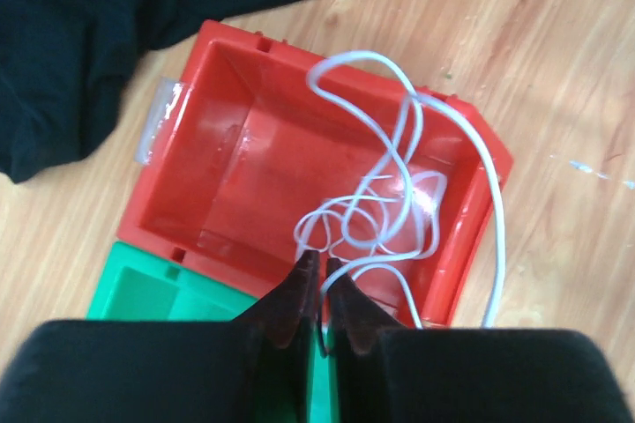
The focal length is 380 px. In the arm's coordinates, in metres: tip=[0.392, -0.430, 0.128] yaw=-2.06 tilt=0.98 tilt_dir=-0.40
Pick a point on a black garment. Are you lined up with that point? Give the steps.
Black garment: pixel (32, 118)
Spot straight below the gripper: (342, 259)
Offset right in the picture ≈ -0.178 m
Offset up in the picture ≈ 0.077 m
Picture right, in the arm's axes = (cos(yaw), sin(yaw)) = (cos(-2.06), sin(-2.06)) = (-0.470, -0.883)
Picture up, in the arm's axes = (-sin(yaw), cos(yaw)) = (0.883, -0.470)
Move = offset right * picture right + offset up * picture up = -0.178 * (-0.470, -0.883) + 0.077 * (0.883, -0.470) = (0.152, 0.121) m
Target = tip + move = (0.392, -0.430) + (0.152, 0.121) = (0.544, -0.309) m
Distance to move = sqrt(0.152^2 + 0.121^2) = 0.194 m
Lined up (within 0.02 m)? 0.194 >= 0.02, so no
